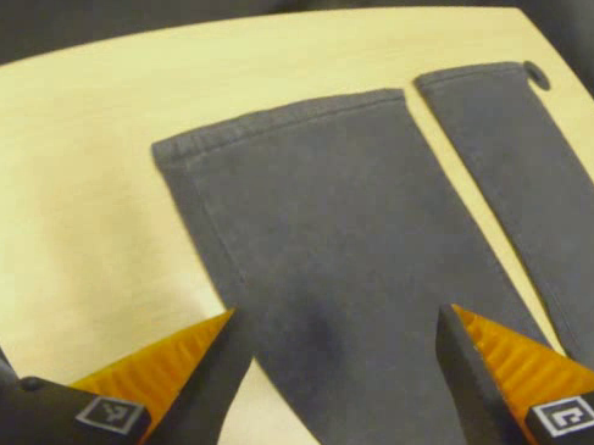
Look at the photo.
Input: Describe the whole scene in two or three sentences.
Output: Dark grey cloth, which looks like part of a garment, is spread out on a pale wood-coloured table, with a narrow gap between a wider section and another section on the right. Parts of a gripper in orange and black, with black-and-white square markers, reach in from the bottom corners. The area beyond the table is dark.
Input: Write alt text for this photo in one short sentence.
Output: Dark grey fabric with hemmed ends lies flat on a light wooden table in front of a gripper.
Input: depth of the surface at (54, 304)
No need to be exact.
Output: Approximately 22 cm
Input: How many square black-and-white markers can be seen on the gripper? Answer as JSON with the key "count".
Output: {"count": 2}
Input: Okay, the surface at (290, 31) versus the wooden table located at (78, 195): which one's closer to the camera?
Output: The wooden table located at (78, 195)
